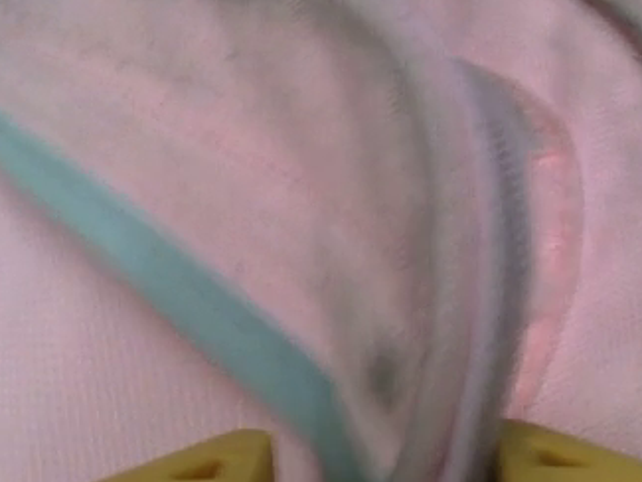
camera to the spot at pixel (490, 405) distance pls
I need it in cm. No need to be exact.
The spot at pixel (490, 405) sits 8 cm from the camera.

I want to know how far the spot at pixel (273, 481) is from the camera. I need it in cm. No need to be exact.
The camera sees the spot at pixel (273, 481) at a depth of 9 cm.

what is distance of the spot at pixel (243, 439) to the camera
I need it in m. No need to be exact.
From where the picture was taken, the spot at pixel (243, 439) is about 0.09 m away.

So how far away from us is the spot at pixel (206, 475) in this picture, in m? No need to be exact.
Along the camera's viewing axis, the spot at pixel (206, 475) is 0.08 m out.

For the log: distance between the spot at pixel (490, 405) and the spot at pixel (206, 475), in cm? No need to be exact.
The distance of the spot at pixel (490, 405) from the spot at pixel (206, 475) is about 3 cm.

